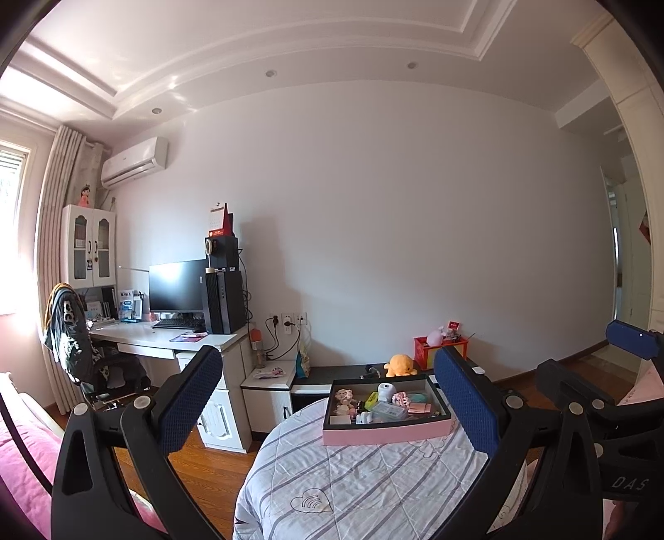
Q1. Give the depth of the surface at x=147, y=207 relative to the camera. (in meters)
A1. 1.80 m

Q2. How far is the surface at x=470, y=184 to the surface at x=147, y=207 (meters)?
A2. 2.69 m

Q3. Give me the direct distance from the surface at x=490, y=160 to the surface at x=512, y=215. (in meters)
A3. 0.49 m

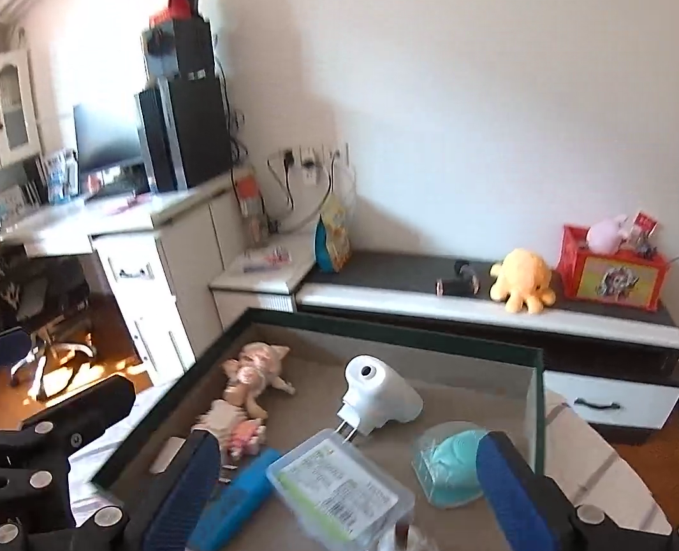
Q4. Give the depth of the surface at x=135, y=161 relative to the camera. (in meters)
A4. 1.38 m

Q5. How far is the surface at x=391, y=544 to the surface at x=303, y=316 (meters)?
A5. 0.24 m

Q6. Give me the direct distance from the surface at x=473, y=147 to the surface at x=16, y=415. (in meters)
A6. 2.16 m

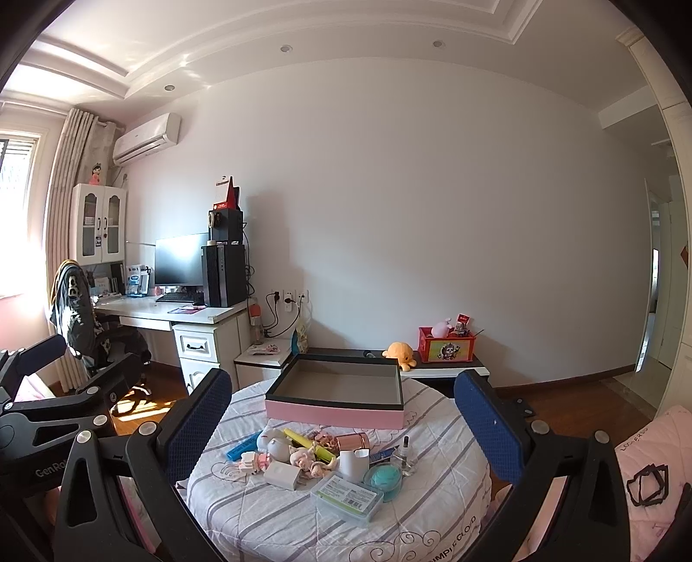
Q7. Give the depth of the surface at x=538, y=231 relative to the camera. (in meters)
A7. 1.50 m

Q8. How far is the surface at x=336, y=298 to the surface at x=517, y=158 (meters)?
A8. 1.70 m

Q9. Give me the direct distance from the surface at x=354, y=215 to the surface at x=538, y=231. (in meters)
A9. 1.36 m

